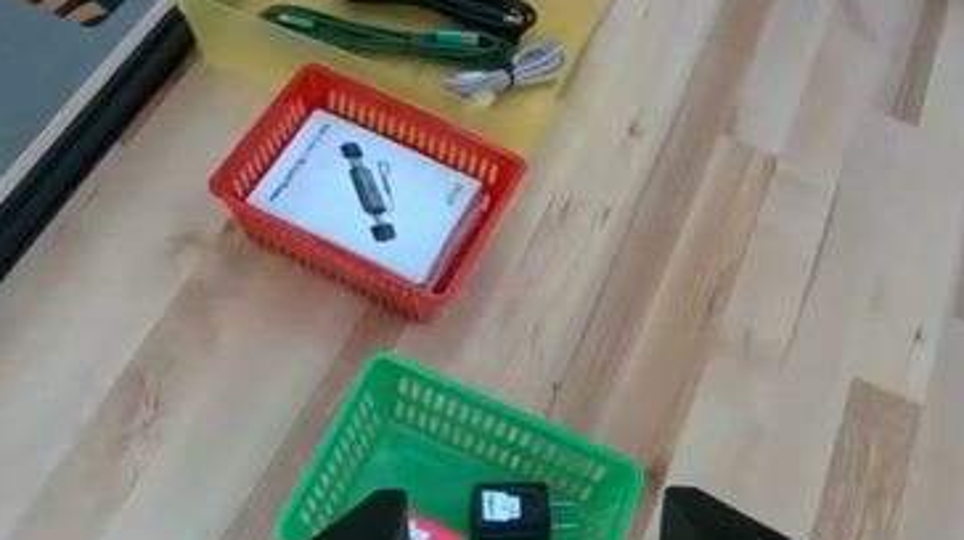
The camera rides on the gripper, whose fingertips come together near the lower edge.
For the fingertips to be even with the white card near 369,181, the arm must advance 0.43 m.
